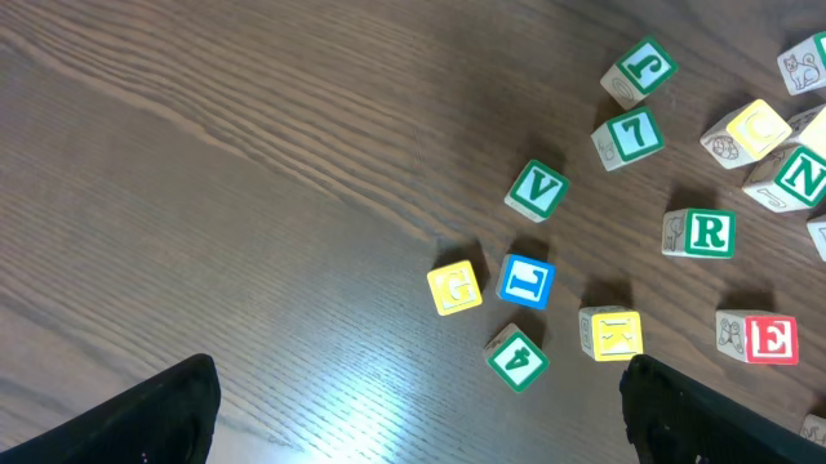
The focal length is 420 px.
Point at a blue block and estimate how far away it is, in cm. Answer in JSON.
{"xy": [525, 279], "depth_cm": 27.1}
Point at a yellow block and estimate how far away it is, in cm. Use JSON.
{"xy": [452, 279], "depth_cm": 27.6}
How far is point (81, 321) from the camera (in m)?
0.330
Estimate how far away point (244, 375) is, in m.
0.316
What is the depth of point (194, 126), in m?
0.330
